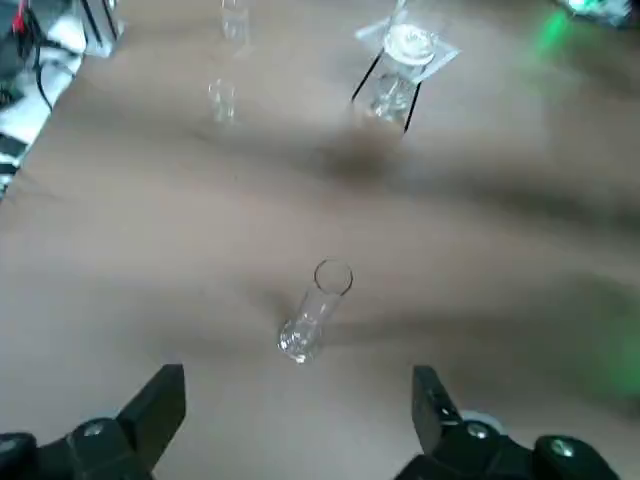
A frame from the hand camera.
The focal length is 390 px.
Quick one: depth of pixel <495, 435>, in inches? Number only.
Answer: 4
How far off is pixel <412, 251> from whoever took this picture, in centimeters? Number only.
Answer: 60
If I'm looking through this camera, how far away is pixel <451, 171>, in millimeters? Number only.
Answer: 682
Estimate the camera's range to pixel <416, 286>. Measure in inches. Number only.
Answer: 23
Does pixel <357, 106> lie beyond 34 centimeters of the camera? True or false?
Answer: True
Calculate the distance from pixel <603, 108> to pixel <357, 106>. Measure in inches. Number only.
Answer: 22
